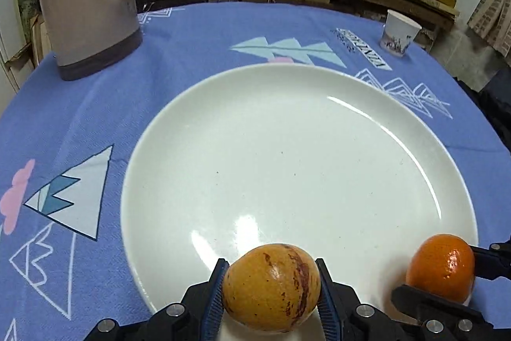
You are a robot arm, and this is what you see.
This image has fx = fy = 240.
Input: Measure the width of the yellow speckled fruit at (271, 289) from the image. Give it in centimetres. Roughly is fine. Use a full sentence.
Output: To fit around the yellow speckled fruit at (271, 289), the fingers should spread 4 centimetres.
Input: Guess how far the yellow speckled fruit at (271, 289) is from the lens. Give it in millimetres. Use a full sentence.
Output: From the lens, the yellow speckled fruit at (271, 289) is about 85 millimetres away.
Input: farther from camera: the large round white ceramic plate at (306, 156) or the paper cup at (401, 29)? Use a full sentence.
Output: Of the two, the large round white ceramic plate at (306, 156) and the paper cup at (401, 29), the farther is the paper cup.
